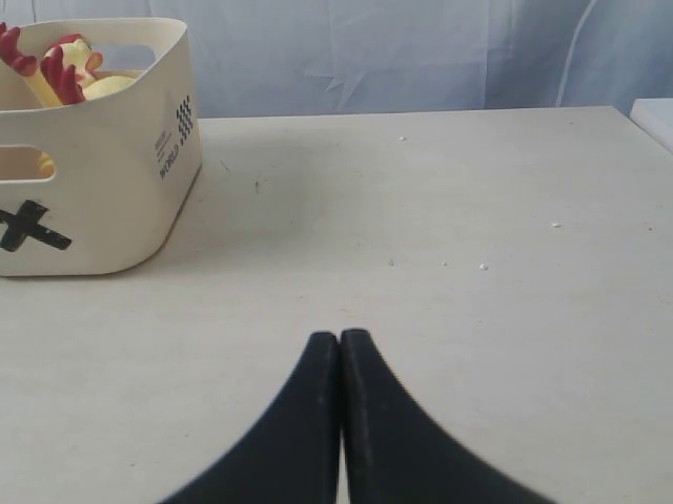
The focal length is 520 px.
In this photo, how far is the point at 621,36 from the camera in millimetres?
734

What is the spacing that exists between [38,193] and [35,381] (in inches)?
5.18

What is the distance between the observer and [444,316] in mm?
384

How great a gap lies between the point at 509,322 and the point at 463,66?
0.493 meters

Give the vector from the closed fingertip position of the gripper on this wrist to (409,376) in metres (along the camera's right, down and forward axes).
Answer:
(0.047, 0.062, 0.221)

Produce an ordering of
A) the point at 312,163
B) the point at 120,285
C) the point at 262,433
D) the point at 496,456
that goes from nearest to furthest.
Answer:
the point at 262,433
the point at 496,456
the point at 120,285
the point at 312,163

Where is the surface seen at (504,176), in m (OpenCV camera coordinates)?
(0.177, -0.056, 0.545)

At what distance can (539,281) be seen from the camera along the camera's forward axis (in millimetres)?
414

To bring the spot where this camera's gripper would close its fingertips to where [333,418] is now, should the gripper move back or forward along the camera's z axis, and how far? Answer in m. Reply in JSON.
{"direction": "back", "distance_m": 0.032}

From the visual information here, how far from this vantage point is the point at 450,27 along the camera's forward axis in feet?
2.395

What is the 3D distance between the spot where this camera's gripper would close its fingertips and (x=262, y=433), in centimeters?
4.5

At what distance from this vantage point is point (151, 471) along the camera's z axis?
29.3 cm

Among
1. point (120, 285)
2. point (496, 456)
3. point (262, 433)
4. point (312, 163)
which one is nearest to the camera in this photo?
point (262, 433)

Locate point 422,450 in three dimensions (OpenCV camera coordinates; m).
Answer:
(0.012, 0.030, 0.070)

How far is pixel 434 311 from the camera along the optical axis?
0.389 meters

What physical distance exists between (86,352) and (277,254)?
0.528 feet

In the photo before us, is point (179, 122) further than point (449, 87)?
No

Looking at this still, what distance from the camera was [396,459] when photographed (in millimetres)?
68

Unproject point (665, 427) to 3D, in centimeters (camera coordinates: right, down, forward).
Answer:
(19.6, 11.7, 31.0)

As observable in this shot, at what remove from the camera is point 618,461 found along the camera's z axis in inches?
11.56

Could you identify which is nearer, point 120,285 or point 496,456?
point 496,456

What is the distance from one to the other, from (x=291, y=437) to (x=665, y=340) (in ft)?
1.233

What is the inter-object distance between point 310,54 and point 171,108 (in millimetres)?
349

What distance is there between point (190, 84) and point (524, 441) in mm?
415

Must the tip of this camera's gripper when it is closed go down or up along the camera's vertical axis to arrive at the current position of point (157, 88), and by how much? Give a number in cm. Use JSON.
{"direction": "up", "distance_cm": 14.6}

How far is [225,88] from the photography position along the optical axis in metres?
0.774

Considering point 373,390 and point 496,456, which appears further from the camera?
point 496,456
